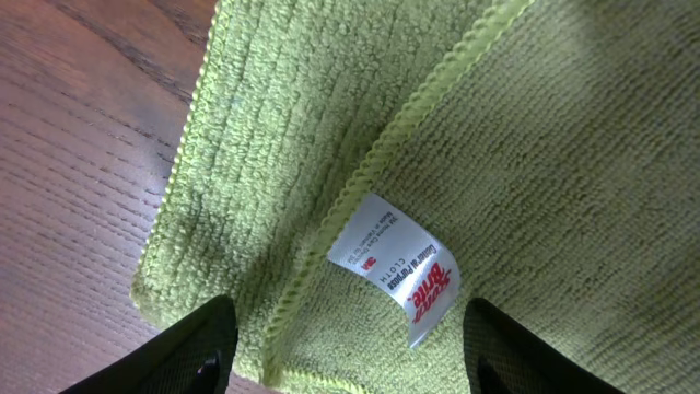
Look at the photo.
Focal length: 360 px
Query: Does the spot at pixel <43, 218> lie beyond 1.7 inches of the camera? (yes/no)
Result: Yes
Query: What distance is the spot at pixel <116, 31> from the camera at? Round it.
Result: Its depth is about 3 inches.
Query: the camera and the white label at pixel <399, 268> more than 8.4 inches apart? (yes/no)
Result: No
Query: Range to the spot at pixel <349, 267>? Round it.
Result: It's 4 inches away.
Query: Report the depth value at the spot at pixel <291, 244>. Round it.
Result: About 4 inches.
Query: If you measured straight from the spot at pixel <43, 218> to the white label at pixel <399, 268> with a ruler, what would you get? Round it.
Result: Roughly 4 inches.
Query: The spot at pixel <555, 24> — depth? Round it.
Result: It's roughly 3 inches from the lens.
